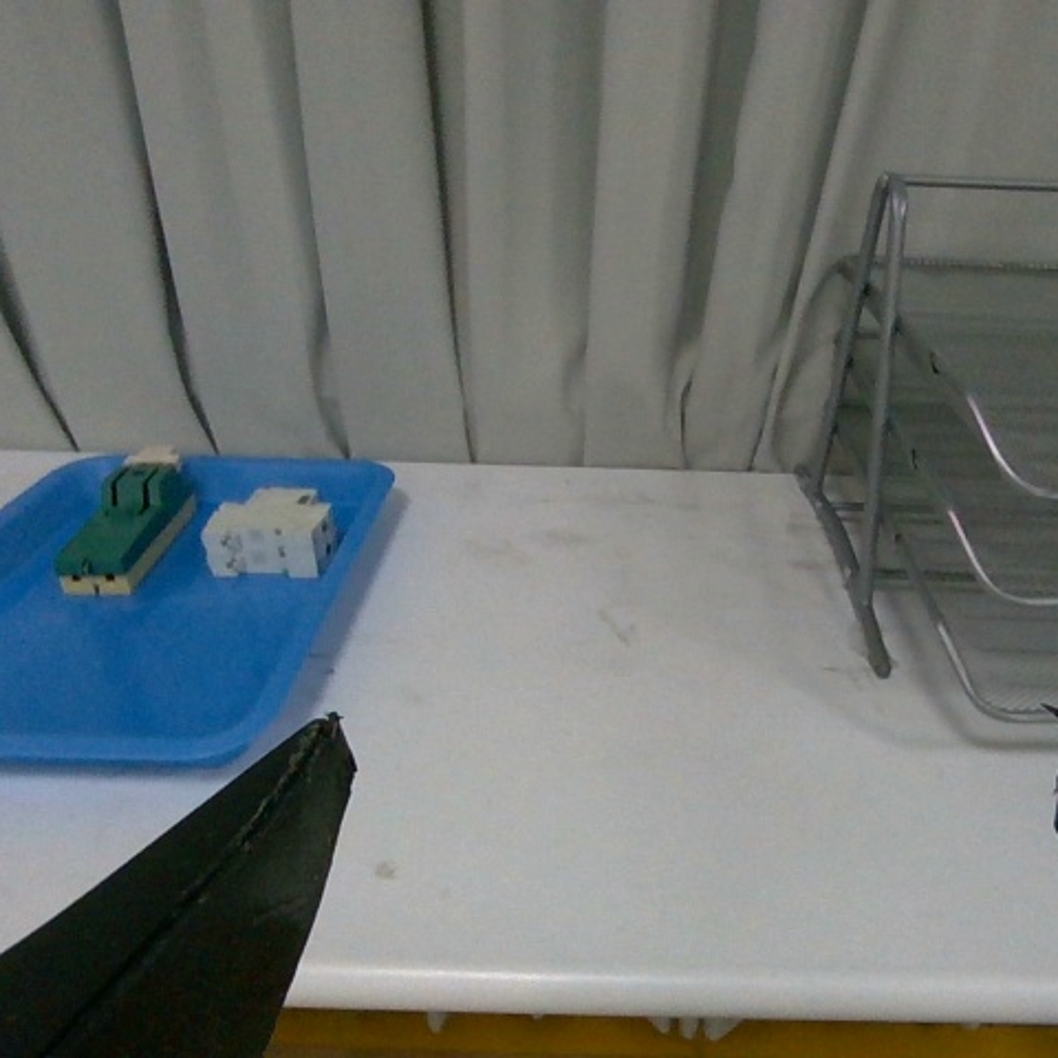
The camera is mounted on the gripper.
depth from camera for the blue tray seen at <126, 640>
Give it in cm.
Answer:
The blue tray seen at <126, 640> sits about 53.1 centimetres away.
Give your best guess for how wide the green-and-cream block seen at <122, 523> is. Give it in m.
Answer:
roughly 0.053 metres
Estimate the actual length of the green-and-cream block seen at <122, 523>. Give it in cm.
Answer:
I'd put the green-and-cream block seen at <122, 523> at 11.4 centimetres.
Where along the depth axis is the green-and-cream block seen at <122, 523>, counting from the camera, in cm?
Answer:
Around 58.1 centimetres.
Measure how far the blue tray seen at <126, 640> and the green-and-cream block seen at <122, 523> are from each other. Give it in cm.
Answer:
The distance is about 9.3 centimetres.
